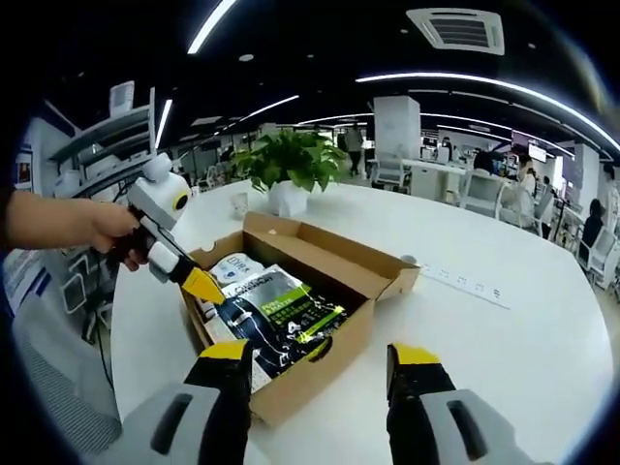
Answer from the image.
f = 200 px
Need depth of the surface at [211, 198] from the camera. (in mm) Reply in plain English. Seen from the camera, the surface at [211, 198] lies at a depth of 1162 millimetres.
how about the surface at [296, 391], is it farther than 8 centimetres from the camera Yes
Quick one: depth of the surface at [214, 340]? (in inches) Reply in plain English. The surface at [214, 340] lies at roughly 7.1 inches from the camera.
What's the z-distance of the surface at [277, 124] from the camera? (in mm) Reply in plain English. Along the camera's viewing axis, the surface at [277, 124] is 5557 millimetres out.
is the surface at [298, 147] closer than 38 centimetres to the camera No
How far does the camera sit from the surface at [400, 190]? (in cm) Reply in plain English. From the viewpoint of this photo, the surface at [400, 190] is 299.0 centimetres away.
